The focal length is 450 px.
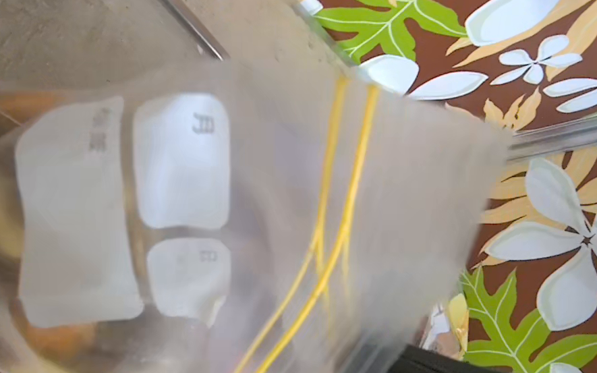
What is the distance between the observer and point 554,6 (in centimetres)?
52.7

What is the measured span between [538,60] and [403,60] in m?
0.16

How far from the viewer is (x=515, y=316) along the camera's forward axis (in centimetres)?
75.2

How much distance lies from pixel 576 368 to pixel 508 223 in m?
0.23

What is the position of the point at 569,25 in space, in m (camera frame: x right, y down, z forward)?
(0.289, -0.156, 0.559)

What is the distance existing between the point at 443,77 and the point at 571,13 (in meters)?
0.14

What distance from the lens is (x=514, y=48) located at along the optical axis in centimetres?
59.1

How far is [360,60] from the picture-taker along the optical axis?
59.7cm

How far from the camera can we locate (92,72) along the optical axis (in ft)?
0.79

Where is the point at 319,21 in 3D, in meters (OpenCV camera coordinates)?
(0.019, -0.162, 0.529)

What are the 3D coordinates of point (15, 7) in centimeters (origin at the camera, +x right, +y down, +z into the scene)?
(-13.0, -7.6, 21.1)

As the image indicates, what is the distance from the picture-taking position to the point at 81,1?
0.24 meters

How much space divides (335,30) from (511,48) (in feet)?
0.70

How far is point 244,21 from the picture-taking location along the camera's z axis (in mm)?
370

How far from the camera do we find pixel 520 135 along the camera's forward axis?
31.36 inches

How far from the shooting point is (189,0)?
317mm
